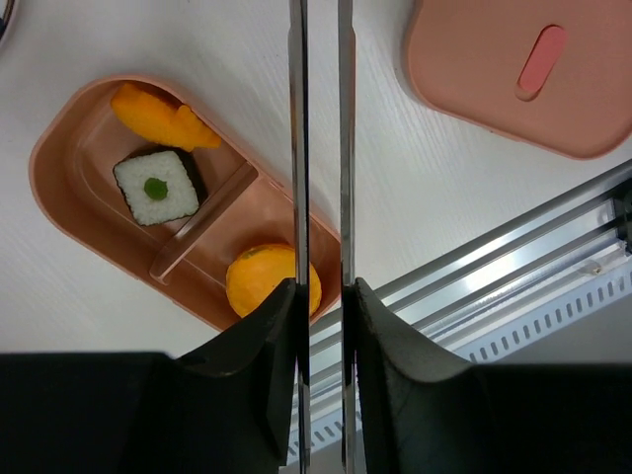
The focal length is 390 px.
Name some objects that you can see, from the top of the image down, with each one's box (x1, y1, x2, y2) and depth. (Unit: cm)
1. pink plastic lid: [405, 0, 632, 159], 25.7 cm
2. sushi roll: [114, 149, 207, 226], 22.6 cm
3. metal rail: [310, 161, 632, 433], 33.7 cm
4. round orange food: [226, 244, 322, 318], 25.7 cm

